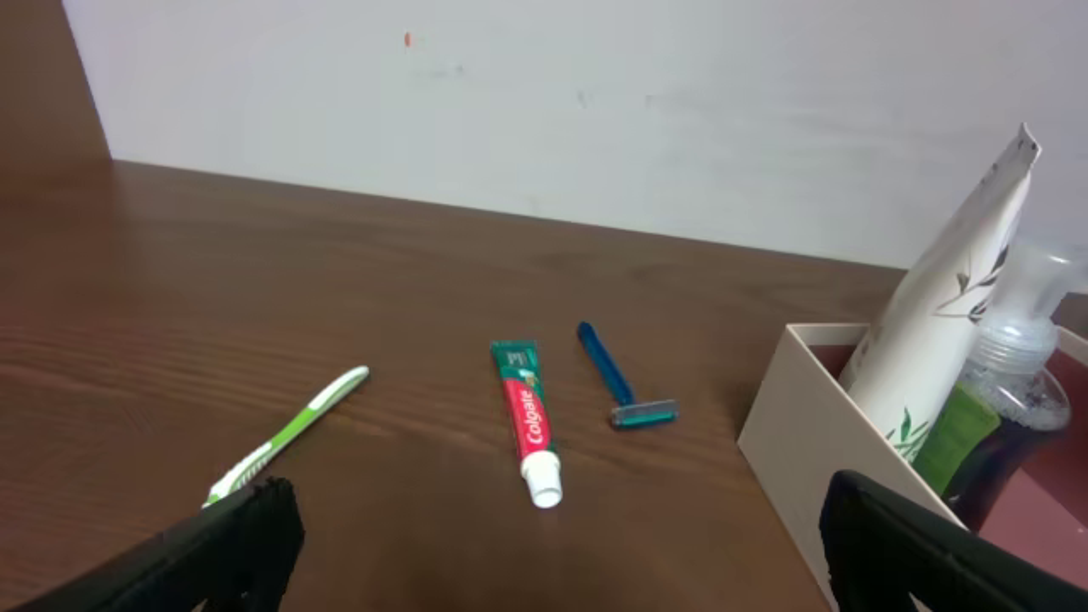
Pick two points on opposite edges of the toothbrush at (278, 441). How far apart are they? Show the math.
Physical size ≈ 11.6 cm
Endpoints: (202, 507), (365, 367)
Apparent size = √((365 − 202)² + (507 − 367)²) = 215 px
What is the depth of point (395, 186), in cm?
62.4
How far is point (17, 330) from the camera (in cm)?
37.0
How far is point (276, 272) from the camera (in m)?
0.47
